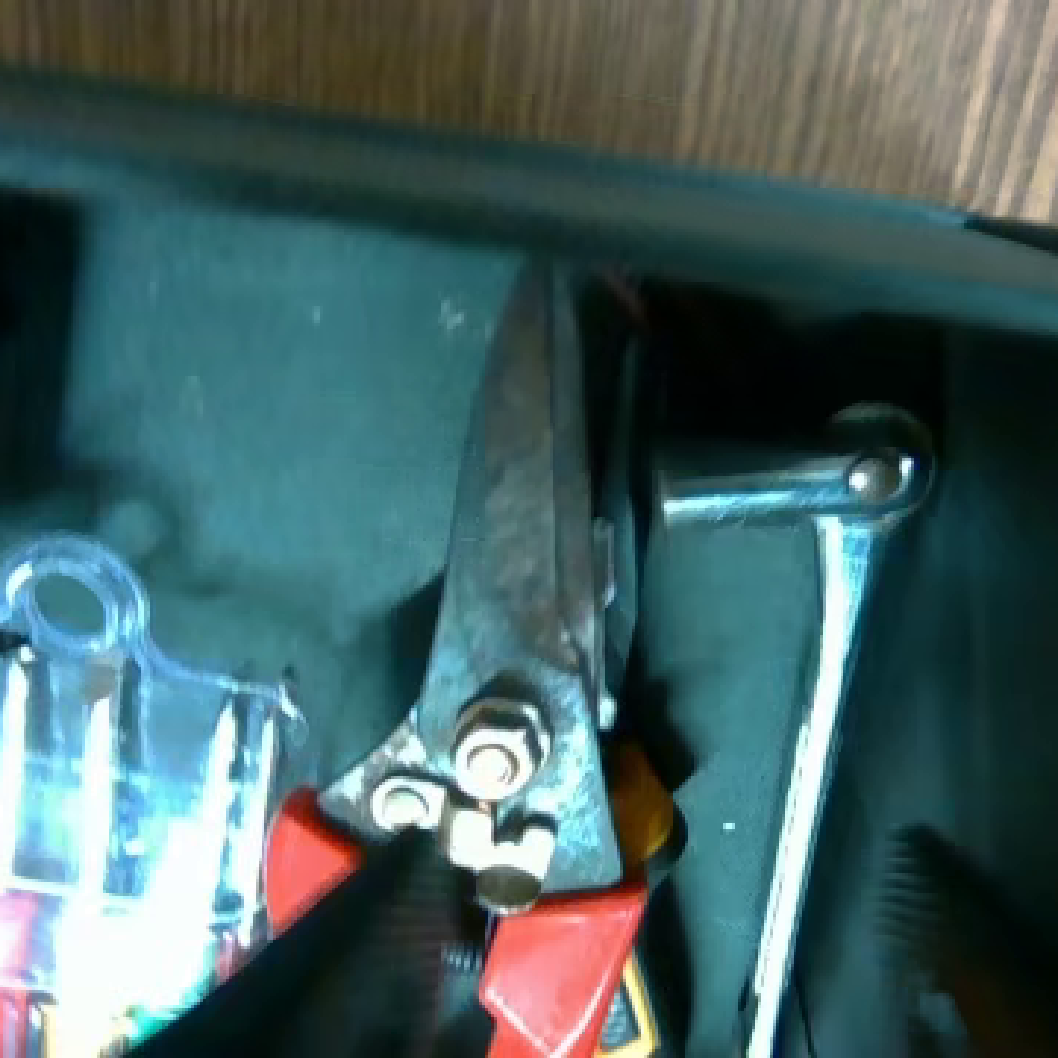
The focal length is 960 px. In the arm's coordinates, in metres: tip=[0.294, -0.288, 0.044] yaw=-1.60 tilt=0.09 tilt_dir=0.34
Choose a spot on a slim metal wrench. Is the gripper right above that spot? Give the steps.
Slim metal wrench: at (827, 706)
Where the gripper would land: (678, 640)
Offset right in the image ≈ 0.022 m
Offset up in the image ≈ -0.010 m
Image right, in the arm's axes = (cos(yaw), sin(yaw)) = (cos(-1.60), sin(-1.60)) = (-0.029, -1.000)
Image up, in the arm's axes = (-sin(yaw), cos(yaw)) = (1.000, -0.029)
Move = offset right · image right + offset up · image up = 0.022 · (-0.029, -1.000) + (-0.010) · (1.000, -0.029) = (-0.011, -0.022) m
Goal = tip + move = (0.294, -0.288) + (-0.011, -0.022) = (0.283, -0.310) m
Length of the move = √((-0.011)² + (-0.022)²) = 0.025 m
Lined up (within 0.02 m)? 0.025 ≥ 0.02, so no
